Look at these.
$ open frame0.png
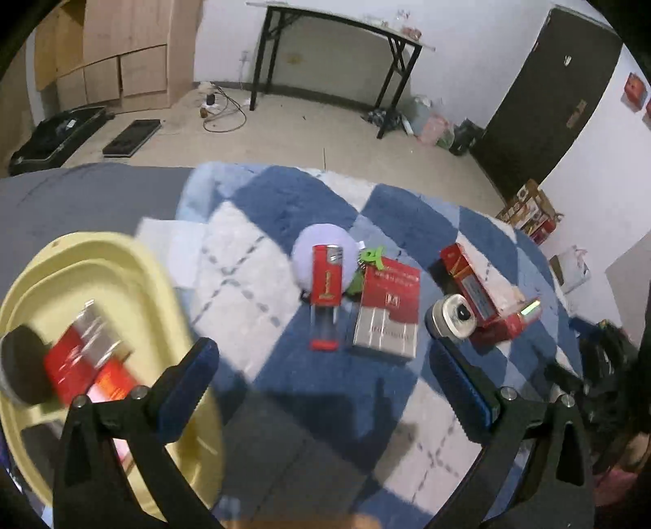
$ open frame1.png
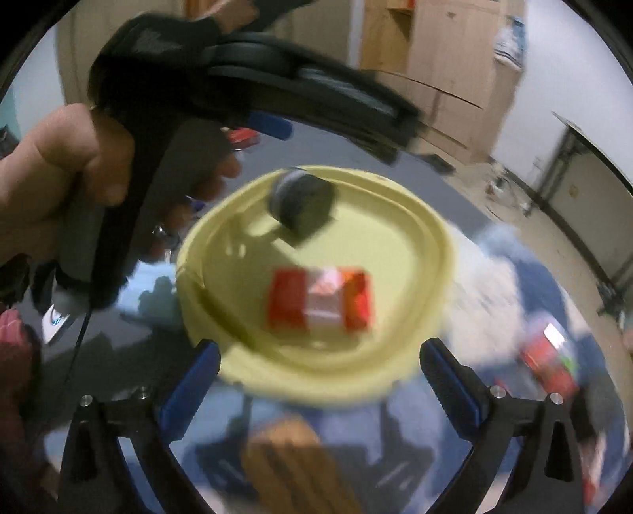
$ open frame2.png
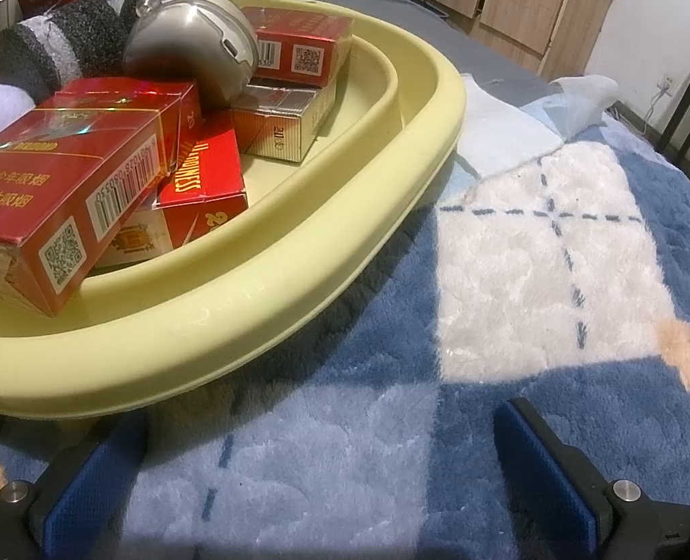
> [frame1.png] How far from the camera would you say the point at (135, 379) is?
Roughly 217 millimeters
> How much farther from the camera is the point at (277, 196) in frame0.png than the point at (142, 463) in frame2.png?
156 millimeters
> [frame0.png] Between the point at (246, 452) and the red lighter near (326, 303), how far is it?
Roughly 133 millimeters
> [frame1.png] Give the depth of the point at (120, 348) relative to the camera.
Roughly 237 millimeters
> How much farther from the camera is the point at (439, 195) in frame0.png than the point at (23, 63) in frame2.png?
1188 millimeters
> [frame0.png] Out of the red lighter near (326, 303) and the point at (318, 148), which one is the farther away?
The point at (318, 148)
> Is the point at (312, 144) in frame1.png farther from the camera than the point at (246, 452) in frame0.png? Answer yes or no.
Yes
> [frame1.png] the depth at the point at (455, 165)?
Roughly 1541 millimeters
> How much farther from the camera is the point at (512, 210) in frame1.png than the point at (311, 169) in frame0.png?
999 millimeters
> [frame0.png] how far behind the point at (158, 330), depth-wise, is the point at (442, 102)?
Roughly 1425 millimeters
